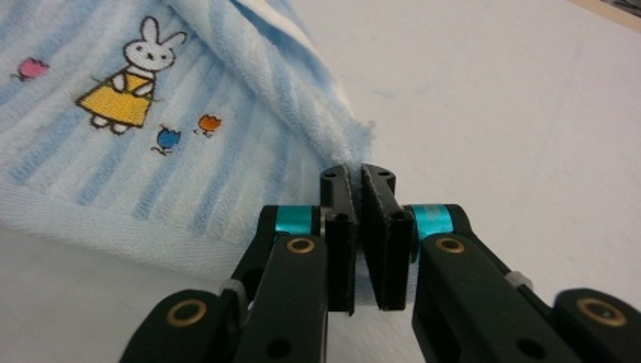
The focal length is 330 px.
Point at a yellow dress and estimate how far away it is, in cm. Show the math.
Pixel: (118, 106)
Endpoints: (94, 88), (149, 106)
Span in the image = √((149 − 94)² + (106 − 88)²) = 58 px
Physical span ≈ 2.7 cm
Distance from the camera = focal length × physical span / span in the image = 330 × 2.7 / 58 = 15.4 cm
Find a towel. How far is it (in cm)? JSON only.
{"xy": [179, 123], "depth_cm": 15.3}
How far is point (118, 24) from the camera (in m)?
0.17
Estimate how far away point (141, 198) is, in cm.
12.6
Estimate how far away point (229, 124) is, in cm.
15.7
